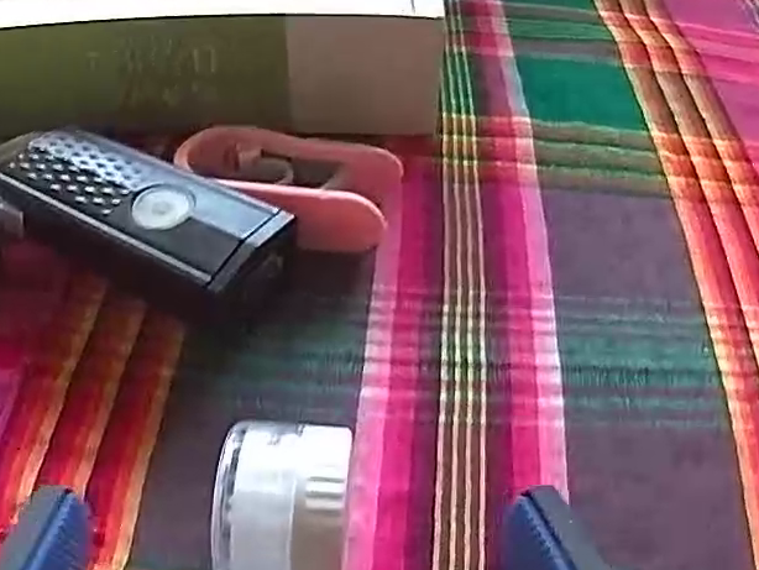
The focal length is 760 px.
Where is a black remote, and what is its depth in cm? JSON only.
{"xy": [174, 238], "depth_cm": 14.3}
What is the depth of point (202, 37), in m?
0.177
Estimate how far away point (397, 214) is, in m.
0.176
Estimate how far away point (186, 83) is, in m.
0.187
